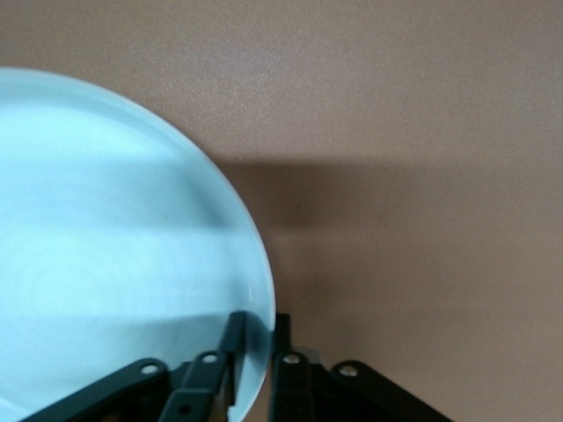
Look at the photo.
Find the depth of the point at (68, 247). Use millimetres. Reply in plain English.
It's roughly 138 millimetres from the lens.
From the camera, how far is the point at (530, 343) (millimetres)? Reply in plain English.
That's 164 millimetres.
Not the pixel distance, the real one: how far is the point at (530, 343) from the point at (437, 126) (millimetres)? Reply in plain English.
That's roughly 117 millimetres.
